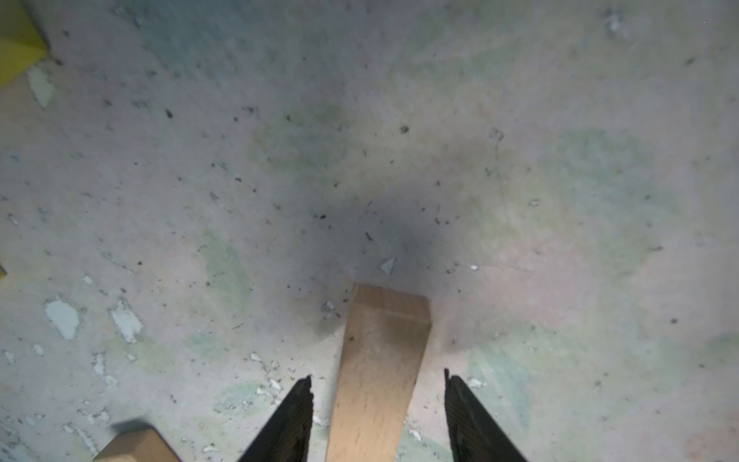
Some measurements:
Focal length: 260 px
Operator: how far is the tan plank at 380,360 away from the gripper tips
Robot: ~12 mm
